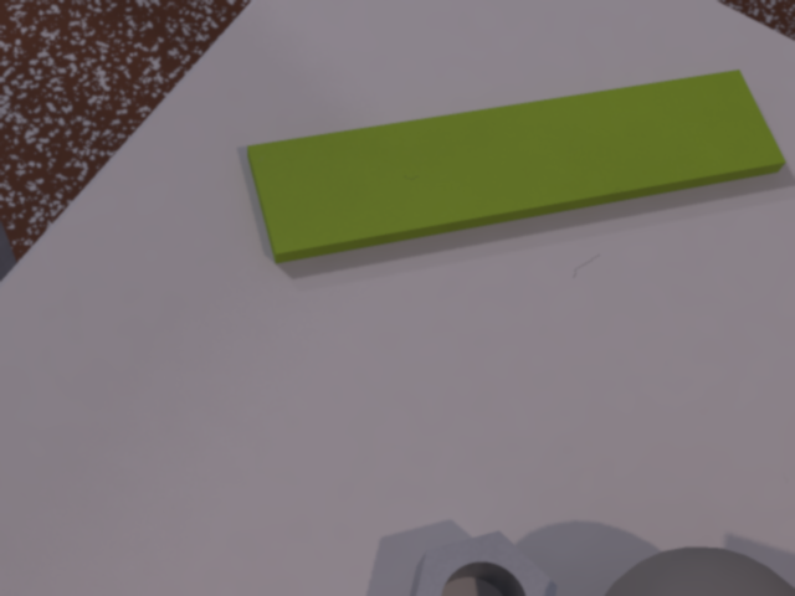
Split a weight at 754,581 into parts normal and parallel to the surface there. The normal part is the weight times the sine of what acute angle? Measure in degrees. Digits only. 54
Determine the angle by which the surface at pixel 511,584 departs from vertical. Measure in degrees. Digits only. 0
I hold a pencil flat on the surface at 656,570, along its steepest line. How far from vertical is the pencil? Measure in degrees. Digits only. 28
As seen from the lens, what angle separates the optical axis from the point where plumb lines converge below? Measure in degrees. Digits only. 28
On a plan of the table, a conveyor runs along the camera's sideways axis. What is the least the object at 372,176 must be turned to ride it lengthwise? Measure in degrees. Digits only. 16
